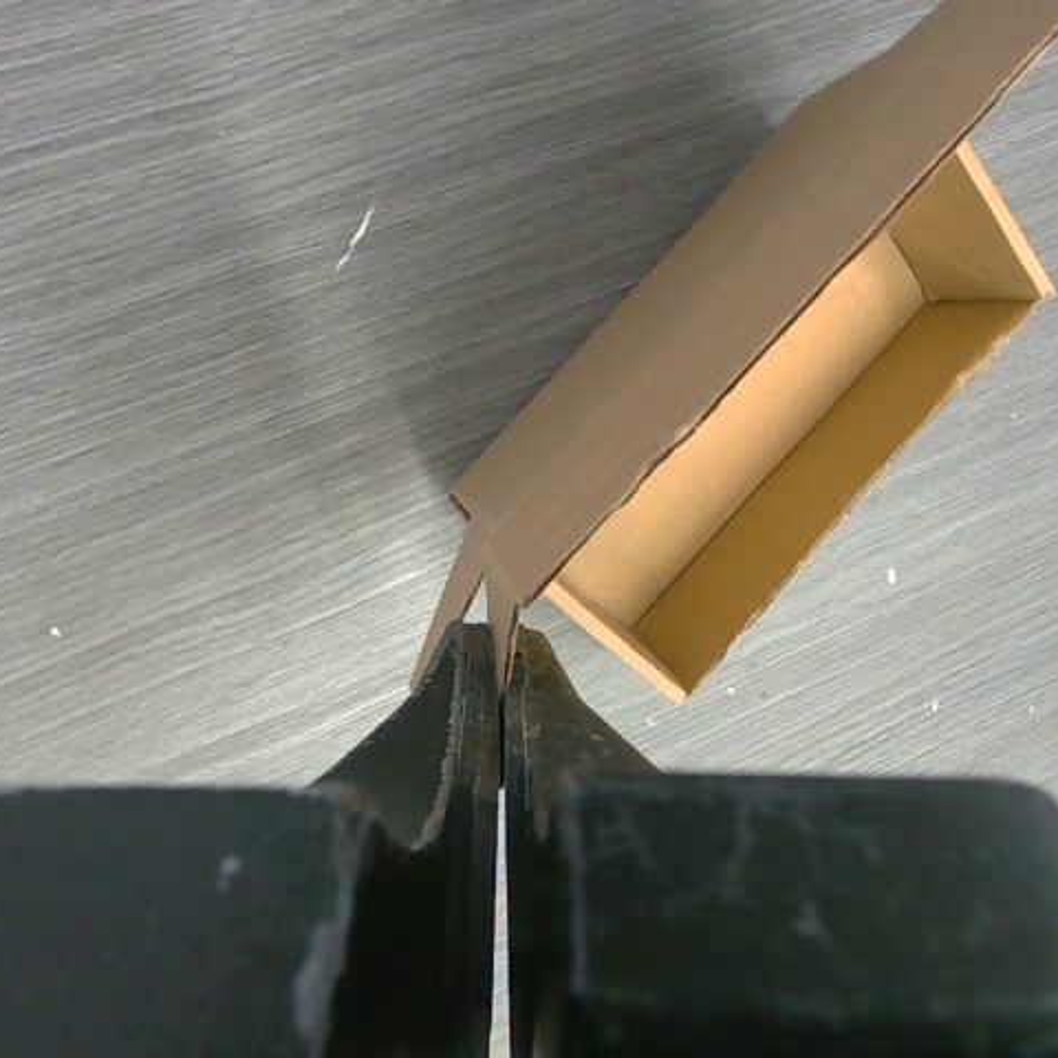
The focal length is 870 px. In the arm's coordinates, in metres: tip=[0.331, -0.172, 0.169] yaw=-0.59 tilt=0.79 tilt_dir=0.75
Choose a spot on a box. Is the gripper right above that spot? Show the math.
Box: at (664, 549)
Going straight down, the gripper lands at: (401, 539)
Offset right in the image ≈ 0.091 m
Offset up in the image ≈ -0.004 m
Image right, in the arm's axes = (cos(yaw), sin(yaw)) = (cos(-0.59), sin(-0.59)) = (0.831, -0.556)
Image up, in the arm's axes = (-sin(yaw), cos(yaw)) = (0.556, 0.831)
Move = offset right × image right + offset up × image up = 0.091 × (0.831, -0.556) + (-0.004) × (0.556, 0.831) = (0.073, -0.054) m
New position = tip + move = (0.331, -0.172) + (0.073, -0.054) = (0.404, -0.226) m
Distance to move = √(0.073² + (-0.054)²) = 0.091 m
Lined up (within 0.02 m)? 0.091 ≥ 0.02, so no
